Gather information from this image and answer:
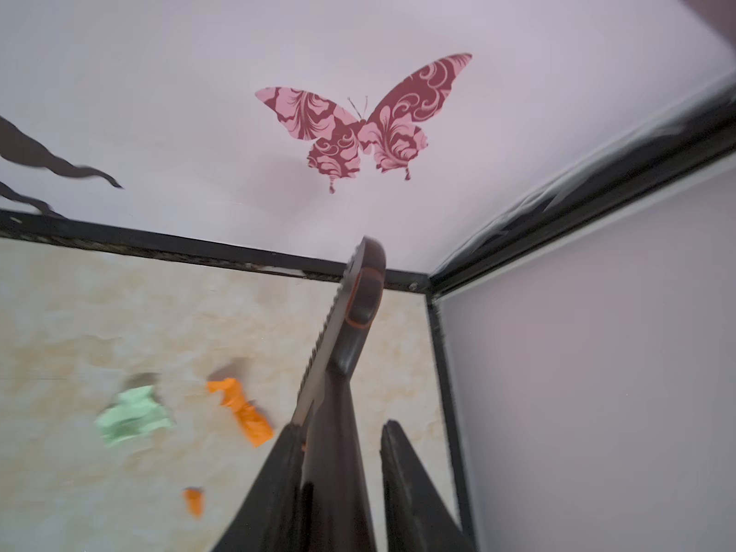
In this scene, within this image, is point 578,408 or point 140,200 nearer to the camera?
point 140,200

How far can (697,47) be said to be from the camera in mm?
255

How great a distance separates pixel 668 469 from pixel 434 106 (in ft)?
1.237

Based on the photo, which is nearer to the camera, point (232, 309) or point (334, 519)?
point (334, 519)

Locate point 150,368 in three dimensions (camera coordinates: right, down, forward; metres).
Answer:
(-0.227, 0.090, 0.307)

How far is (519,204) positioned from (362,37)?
12.18 inches

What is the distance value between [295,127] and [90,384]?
303 millimetres

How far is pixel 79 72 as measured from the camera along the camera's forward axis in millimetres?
214

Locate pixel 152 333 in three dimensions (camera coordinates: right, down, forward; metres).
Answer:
(-0.234, 0.058, 0.318)

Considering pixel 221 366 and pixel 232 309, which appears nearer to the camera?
pixel 221 366

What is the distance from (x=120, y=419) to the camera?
0.283 metres

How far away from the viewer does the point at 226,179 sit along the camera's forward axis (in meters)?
0.328

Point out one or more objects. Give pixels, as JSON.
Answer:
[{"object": "brush", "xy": [336, 382]}]

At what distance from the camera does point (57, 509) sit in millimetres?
244

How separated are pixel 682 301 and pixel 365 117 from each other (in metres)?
0.338

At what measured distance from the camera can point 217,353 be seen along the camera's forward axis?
1.128 feet

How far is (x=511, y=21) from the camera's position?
222 millimetres

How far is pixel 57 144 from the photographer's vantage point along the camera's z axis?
0.261m
